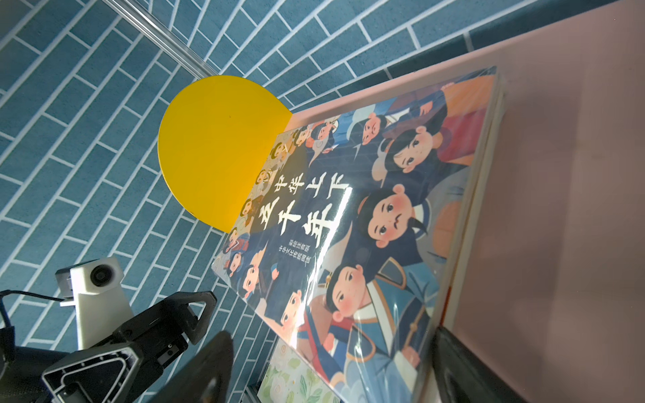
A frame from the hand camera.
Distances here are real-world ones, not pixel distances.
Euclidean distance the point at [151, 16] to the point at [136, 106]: 18.8 cm
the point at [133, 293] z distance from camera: 53.3 cm
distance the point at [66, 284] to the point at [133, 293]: 38.7 cm
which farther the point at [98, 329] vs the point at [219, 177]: The point at [219, 177]
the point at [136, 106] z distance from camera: 51.6 cm
